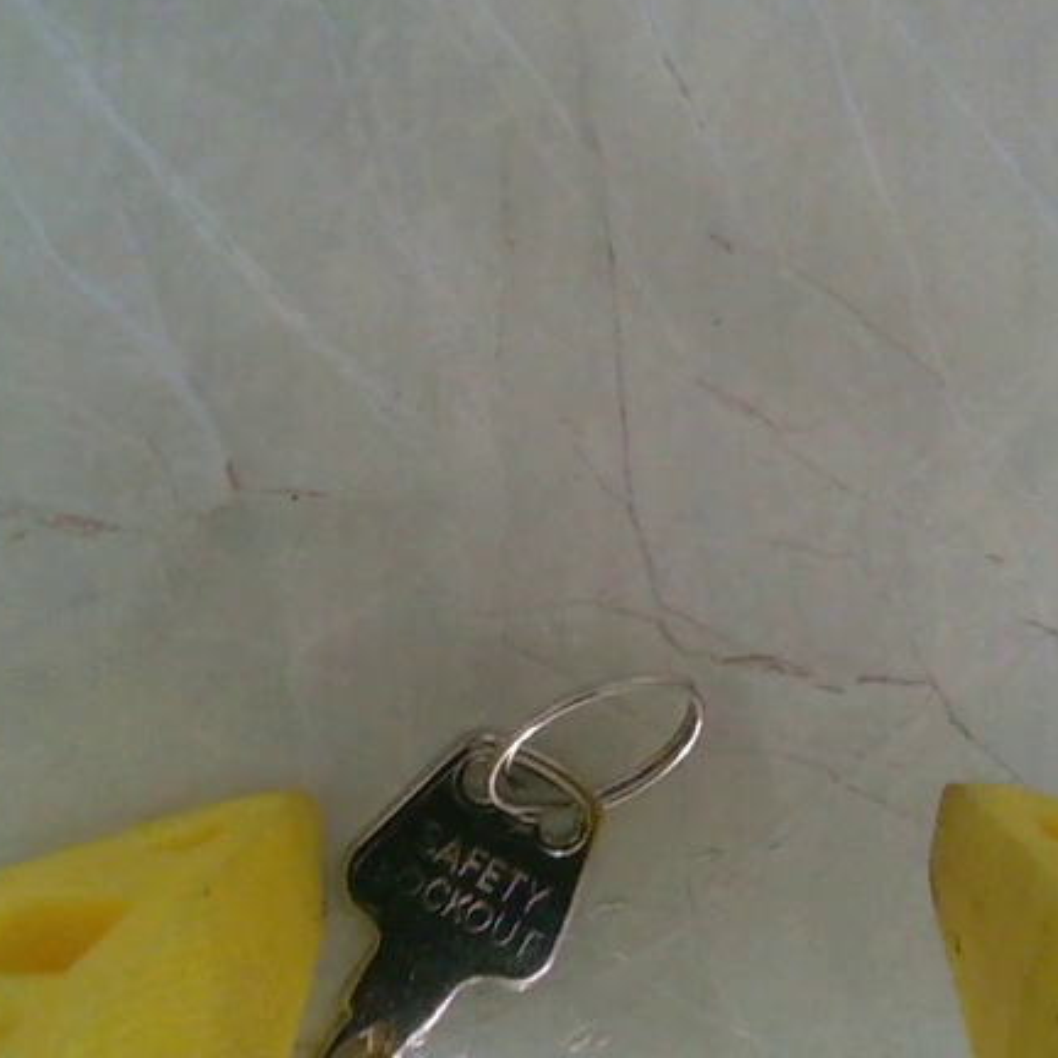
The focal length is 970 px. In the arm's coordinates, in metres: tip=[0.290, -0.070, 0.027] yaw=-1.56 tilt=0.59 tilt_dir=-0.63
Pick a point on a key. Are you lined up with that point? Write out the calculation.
Key: at (466, 885)
Going straight down, the gripper lands at: (592, 807)
Error right in the picture ≈ -0.014 m
Error up in the picture ≈ -0.006 m
Picture right, in the arm's axes = (cos(yaw), sin(yaw)) = (cos(-1.56), sin(-1.56)) = (0.011, -1.000)
Picture up, in the arm's axes = (-sin(yaw), cos(yaw)) = (1.000, 0.011)
Move = error right × picture right + error up × picture up = -0.014 × (0.011, -1.000) + (-0.006) × (1.000, 0.011) = (-0.006, 0.014) m
Goal = tip + move = (0.290, -0.070) + (-0.006, 0.014) = (0.284, -0.056) m
Length of the move = √((-0.006)² + 0.014²) = 0.015 m
Lined up (within 0.02 m)? 0.015 < 0.02, so yes
